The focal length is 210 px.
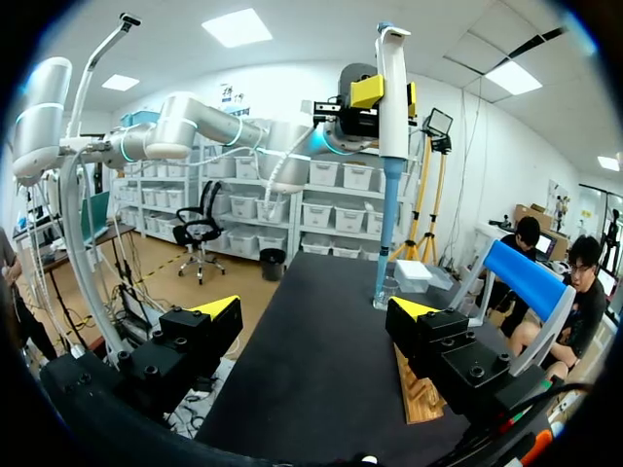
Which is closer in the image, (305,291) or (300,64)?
(305,291)

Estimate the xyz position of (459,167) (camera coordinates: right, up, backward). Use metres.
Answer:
(1.884, 0.769, -2.116)

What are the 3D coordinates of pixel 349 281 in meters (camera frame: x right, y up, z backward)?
(0.118, -0.187, -0.678)

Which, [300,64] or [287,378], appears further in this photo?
[300,64]

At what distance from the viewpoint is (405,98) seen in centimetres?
13.6

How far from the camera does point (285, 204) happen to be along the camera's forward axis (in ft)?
6.74

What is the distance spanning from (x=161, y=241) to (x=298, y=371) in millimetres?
3135

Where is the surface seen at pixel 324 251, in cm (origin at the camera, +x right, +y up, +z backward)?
(9.7, -25.9, -215.3)

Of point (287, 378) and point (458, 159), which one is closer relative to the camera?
point (287, 378)

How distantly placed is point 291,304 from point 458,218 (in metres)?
2.68

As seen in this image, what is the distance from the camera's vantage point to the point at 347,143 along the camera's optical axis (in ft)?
1.09

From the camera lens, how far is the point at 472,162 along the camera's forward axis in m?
2.08

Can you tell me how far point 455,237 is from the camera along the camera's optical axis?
2341 millimetres

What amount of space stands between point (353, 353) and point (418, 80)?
2958mm

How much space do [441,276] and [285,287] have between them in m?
0.58

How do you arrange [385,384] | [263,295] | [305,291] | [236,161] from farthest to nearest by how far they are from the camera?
[236,161]
[263,295]
[305,291]
[385,384]

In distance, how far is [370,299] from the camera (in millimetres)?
581

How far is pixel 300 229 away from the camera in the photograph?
2.08m

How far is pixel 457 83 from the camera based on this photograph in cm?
173.1

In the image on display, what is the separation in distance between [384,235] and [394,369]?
13.10 inches

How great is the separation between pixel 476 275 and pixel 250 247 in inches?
82.47

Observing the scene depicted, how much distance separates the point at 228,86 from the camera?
222.8 centimetres

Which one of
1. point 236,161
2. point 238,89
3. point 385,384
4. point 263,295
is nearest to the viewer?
point 385,384
